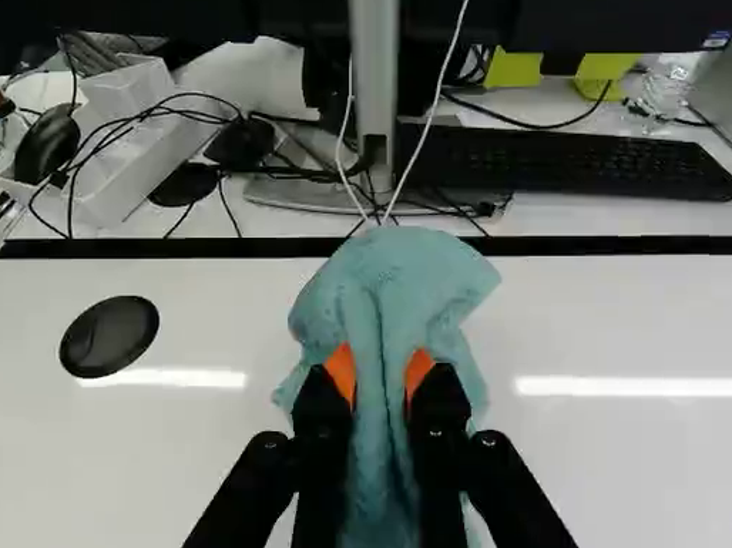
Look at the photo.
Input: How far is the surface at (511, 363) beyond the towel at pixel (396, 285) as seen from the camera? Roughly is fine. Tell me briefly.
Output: About 158 mm further away.
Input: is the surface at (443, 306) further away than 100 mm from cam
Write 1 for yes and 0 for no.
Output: 1
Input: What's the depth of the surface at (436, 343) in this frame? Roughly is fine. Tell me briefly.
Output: Around 147 mm.
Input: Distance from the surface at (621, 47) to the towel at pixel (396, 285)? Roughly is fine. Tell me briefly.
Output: Looks like 427 mm.
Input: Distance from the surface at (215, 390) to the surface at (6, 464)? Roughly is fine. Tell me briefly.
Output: 169 mm
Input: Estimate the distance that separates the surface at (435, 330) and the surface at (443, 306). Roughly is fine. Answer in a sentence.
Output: They're about 12 mm apart.
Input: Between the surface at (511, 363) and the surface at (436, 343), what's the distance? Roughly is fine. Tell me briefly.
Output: approx 199 mm
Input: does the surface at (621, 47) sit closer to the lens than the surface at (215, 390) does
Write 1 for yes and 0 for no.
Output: 0
